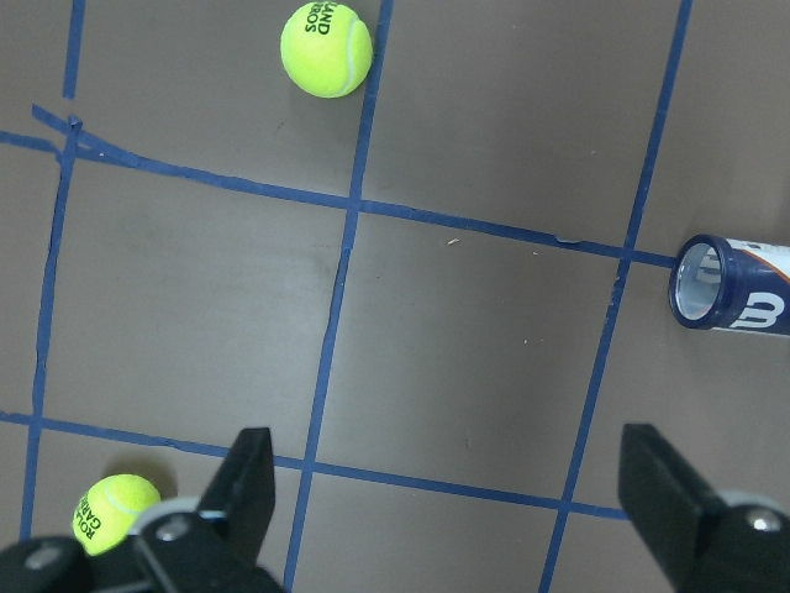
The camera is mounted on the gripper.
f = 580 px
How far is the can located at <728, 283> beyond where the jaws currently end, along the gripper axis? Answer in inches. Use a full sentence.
Looking down the gripper's axis, the fingertips are behind the can located at <728, 283> by 11.2 inches.
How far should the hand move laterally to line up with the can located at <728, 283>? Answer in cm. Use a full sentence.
The left/right displacement of the can located at <728, 283> relative to the tool tip is 22.6 centimetres right.
